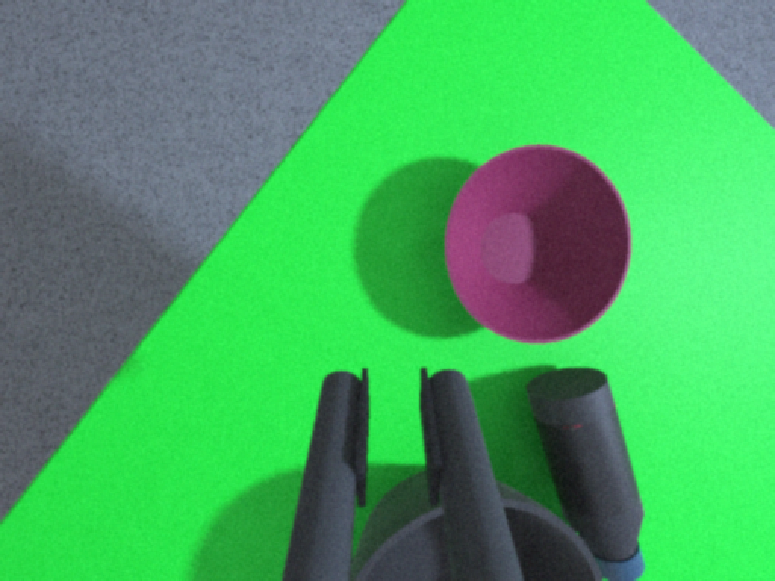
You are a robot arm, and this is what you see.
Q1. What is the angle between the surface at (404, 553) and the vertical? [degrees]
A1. 90°.

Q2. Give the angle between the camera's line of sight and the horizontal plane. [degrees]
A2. 82°.

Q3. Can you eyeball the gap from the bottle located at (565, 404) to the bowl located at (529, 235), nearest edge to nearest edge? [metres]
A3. 0.029 m.

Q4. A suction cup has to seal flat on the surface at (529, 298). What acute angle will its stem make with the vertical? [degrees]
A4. 44°.

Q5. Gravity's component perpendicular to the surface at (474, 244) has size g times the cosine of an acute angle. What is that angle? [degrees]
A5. 42°.

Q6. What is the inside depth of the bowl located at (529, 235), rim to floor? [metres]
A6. 0.033 m.

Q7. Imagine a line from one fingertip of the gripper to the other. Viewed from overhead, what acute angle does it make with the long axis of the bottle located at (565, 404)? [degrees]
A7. 73°.

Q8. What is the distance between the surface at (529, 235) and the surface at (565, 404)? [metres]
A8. 0.100 m.

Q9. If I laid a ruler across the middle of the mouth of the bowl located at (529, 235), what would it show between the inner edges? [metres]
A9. 0.101 m.

